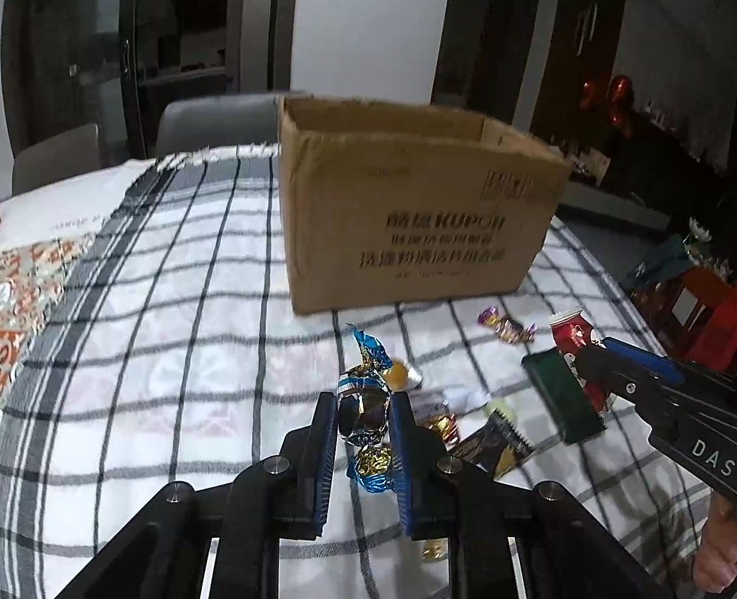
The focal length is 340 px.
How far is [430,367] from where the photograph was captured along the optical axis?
251 millimetres

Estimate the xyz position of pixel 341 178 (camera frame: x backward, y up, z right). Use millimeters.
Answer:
(-196, 75, -16)

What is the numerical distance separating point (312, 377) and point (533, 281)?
272mm

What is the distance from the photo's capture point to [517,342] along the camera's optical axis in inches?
10.96

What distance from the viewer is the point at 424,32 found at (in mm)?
1026

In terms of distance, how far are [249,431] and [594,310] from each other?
0.379 m

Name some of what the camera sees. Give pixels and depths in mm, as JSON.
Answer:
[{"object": "grey chair", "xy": [214, 122], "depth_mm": 594}, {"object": "checked tablecloth", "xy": [149, 339], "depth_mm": 236}, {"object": "black cracker packet", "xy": [497, 445], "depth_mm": 194}, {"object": "blue-and-gold foil candy", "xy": [364, 405], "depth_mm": 115}, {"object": "open brown cardboard box", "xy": [416, 220], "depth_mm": 234}]

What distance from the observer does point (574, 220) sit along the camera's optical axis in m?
2.306

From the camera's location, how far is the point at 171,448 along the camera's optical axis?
175 mm

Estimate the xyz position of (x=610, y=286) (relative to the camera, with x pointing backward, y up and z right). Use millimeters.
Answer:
(-375, 22, 335)

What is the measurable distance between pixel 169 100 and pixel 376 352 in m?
3.611

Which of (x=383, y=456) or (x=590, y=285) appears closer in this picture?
(x=383, y=456)

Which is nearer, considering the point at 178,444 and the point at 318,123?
the point at 178,444

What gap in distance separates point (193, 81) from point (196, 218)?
124.61 inches

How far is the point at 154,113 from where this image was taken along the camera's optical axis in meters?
2.464

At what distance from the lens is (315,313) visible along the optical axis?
0.279 meters

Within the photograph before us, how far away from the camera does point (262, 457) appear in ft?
0.599

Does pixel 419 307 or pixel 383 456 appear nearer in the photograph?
pixel 383 456
